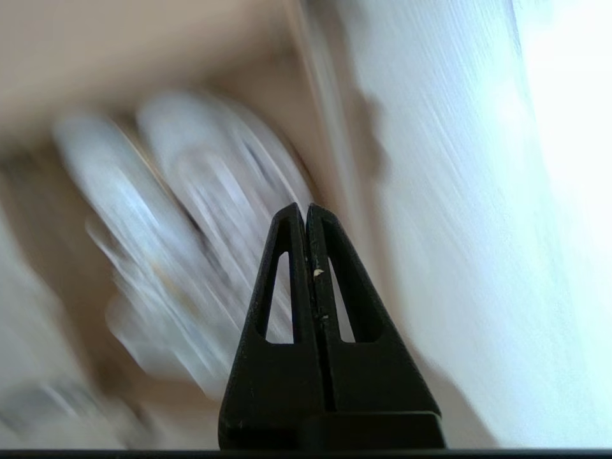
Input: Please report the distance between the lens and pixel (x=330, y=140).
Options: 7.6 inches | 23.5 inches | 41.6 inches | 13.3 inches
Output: 13.3 inches
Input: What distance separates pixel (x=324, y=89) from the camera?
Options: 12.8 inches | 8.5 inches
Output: 12.8 inches
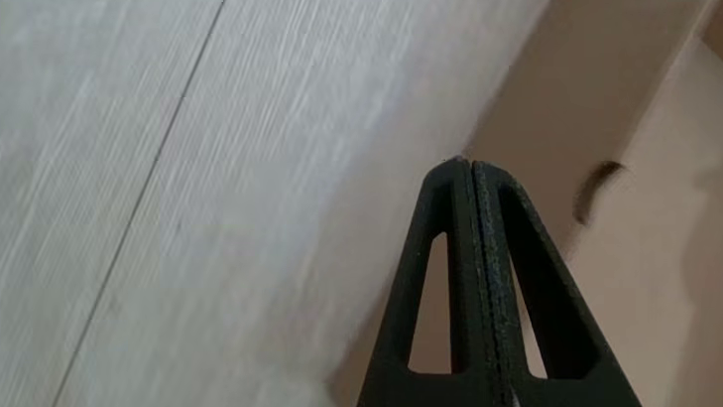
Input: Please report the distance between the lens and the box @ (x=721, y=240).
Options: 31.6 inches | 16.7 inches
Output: 16.7 inches
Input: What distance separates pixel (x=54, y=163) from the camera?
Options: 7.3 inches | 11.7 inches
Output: 11.7 inches
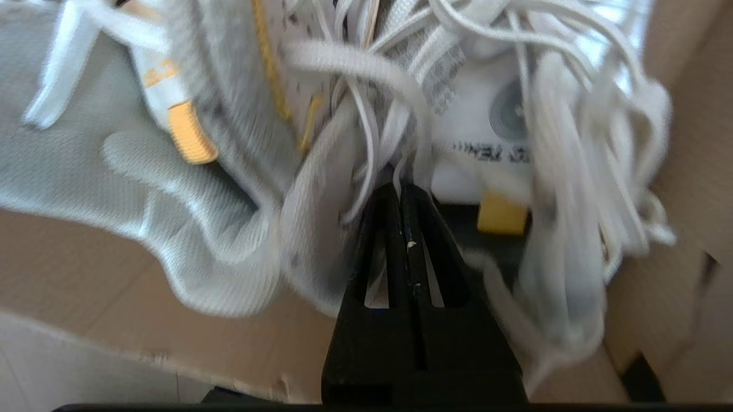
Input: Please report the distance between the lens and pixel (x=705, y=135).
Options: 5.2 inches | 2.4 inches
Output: 5.2 inches
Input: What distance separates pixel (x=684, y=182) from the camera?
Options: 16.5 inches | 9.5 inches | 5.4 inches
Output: 5.4 inches
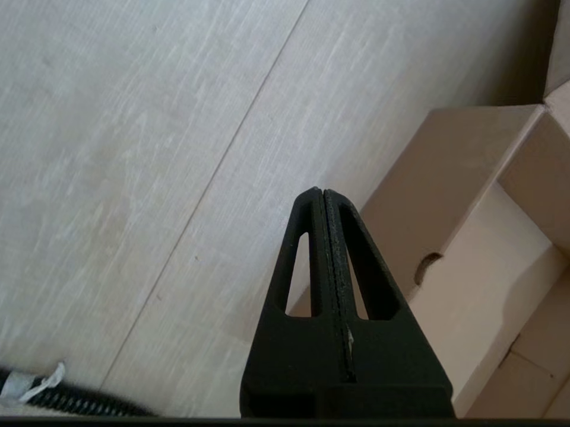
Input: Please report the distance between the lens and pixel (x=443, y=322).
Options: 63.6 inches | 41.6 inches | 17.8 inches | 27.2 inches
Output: 17.8 inches
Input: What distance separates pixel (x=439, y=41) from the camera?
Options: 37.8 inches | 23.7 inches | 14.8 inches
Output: 14.8 inches
